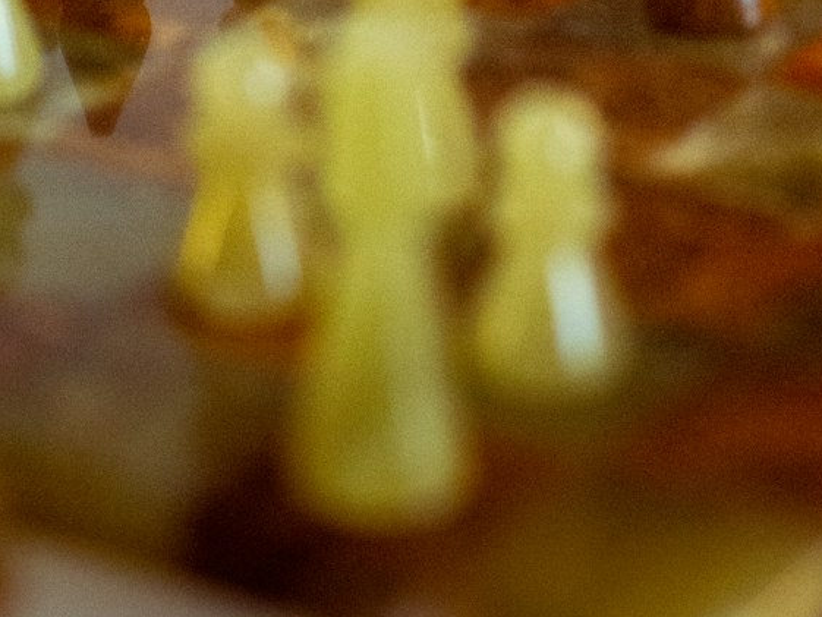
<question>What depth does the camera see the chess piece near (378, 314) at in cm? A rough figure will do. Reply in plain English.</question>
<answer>It's about 53 cm away.</answer>
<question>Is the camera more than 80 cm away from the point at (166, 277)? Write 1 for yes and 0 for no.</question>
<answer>0</answer>
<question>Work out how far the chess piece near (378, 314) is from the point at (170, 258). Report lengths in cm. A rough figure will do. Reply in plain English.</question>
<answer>approx 6 cm</answer>
